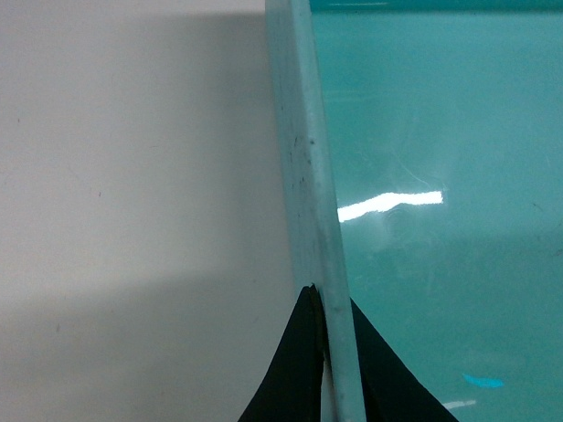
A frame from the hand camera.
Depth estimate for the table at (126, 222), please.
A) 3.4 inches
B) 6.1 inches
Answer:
B) 6.1 inches
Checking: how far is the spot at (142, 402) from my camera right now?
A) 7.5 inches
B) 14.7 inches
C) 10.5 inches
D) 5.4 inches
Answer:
D) 5.4 inches
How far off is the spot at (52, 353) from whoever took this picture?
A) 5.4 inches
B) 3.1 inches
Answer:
A) 5.4 inches
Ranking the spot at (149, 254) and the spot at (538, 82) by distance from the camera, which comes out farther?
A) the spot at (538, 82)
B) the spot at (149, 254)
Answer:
A) the spot at (538, 82)
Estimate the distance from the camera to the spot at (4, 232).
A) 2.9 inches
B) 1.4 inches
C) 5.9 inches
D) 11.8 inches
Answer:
C) 5.9 inches
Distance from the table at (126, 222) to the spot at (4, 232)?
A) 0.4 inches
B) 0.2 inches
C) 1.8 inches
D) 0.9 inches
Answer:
C) 1.8 inches
